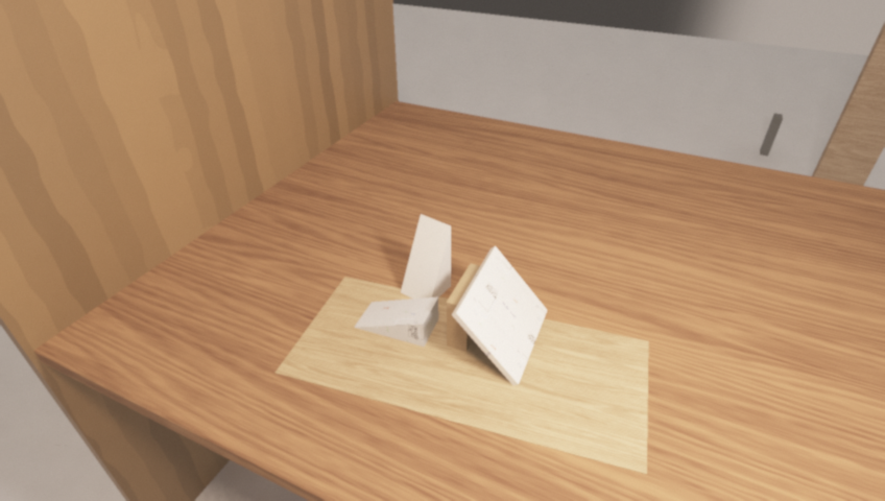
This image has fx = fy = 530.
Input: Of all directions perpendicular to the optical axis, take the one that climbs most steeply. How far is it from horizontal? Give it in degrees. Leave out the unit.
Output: 53
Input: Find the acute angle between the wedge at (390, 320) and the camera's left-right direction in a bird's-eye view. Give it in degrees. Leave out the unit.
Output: 20
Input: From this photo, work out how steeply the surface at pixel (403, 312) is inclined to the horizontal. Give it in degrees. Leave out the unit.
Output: 22
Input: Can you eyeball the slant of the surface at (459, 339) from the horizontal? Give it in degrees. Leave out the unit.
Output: 90
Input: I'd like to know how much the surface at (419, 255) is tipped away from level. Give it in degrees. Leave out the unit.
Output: 64
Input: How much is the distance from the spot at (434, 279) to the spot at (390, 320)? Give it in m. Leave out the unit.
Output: 0.11
